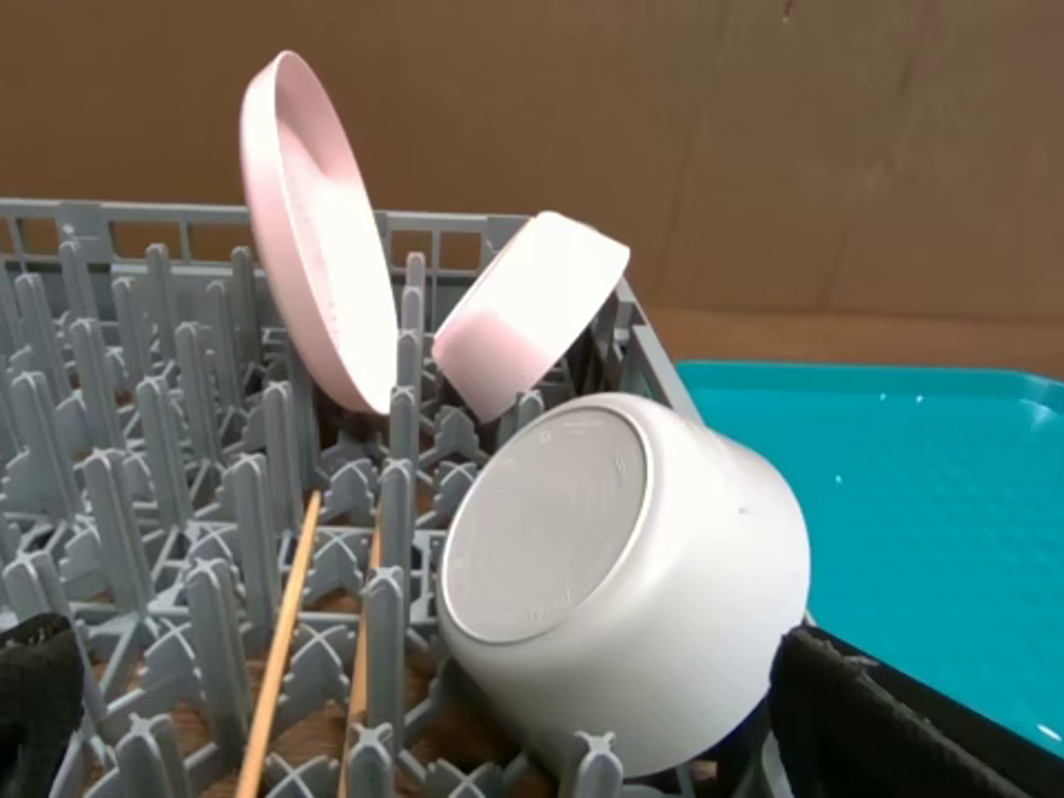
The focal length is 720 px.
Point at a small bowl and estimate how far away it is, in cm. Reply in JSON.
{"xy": [628, 573], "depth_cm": 17.7}
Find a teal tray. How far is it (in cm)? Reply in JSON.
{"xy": [956, 468], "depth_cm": 39.4}
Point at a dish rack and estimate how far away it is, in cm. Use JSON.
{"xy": [36, 440], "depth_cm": 32.7}
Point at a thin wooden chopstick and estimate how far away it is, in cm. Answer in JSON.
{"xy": [267, 683], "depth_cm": 25.6}
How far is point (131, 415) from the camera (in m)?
0.418
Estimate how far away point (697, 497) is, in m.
0.186
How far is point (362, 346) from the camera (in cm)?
39.2
